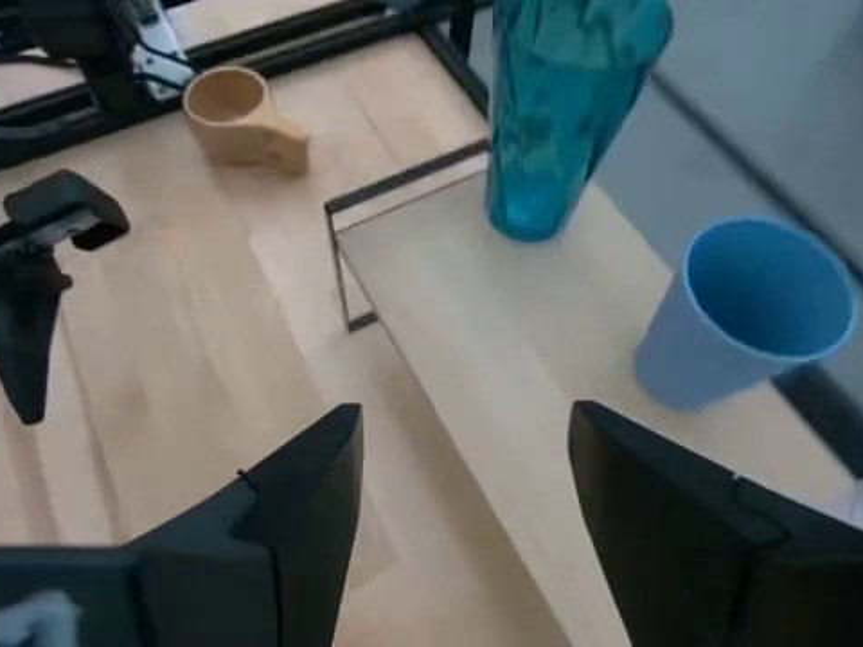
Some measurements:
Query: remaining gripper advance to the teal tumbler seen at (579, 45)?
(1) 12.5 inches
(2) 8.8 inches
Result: (2)
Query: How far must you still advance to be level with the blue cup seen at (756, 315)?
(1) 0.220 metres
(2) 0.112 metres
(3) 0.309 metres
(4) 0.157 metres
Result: (1)
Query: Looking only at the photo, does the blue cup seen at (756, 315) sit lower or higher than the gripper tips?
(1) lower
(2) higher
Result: (2)
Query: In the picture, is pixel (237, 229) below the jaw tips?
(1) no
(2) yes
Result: (1)
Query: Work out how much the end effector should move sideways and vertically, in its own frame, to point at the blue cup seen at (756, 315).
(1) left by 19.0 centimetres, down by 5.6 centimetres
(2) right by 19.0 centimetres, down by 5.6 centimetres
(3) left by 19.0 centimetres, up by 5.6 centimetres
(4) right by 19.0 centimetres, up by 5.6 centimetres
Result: (2)
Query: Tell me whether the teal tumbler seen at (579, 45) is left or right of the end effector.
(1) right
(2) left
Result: (1)
